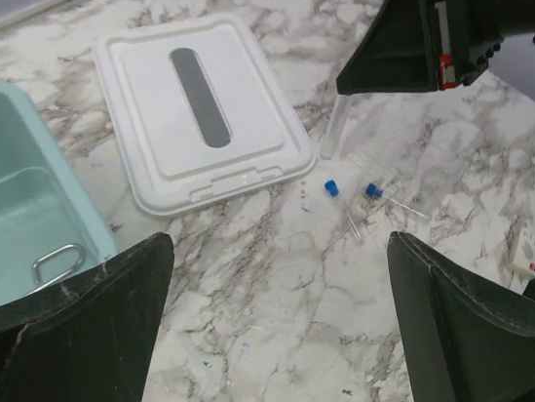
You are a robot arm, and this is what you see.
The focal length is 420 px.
Input: Is it true or false that the blue cap at pixel (372, 190) lies on the side of the white lid opposite the right?
(a) true
(b) false
Output: (b) false
Input: With the camera held level facing south, which way from centre lies the blue cap at pixel (372, 190), west or east?
(a) east
(b) west
Output: (b) west
